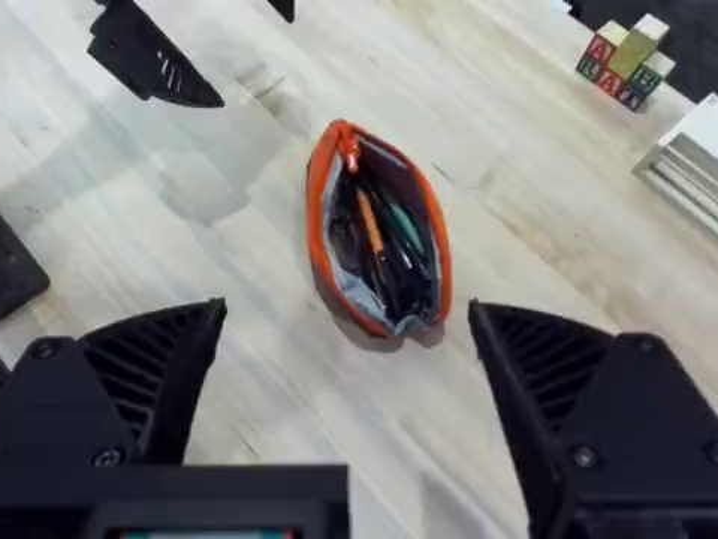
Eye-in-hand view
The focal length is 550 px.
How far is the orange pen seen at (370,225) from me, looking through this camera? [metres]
0.524

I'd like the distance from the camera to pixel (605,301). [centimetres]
55.7

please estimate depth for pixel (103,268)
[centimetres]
52.3

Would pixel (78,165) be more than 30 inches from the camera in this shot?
No

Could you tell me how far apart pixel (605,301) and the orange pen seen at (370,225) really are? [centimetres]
24.9

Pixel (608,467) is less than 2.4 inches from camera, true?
No

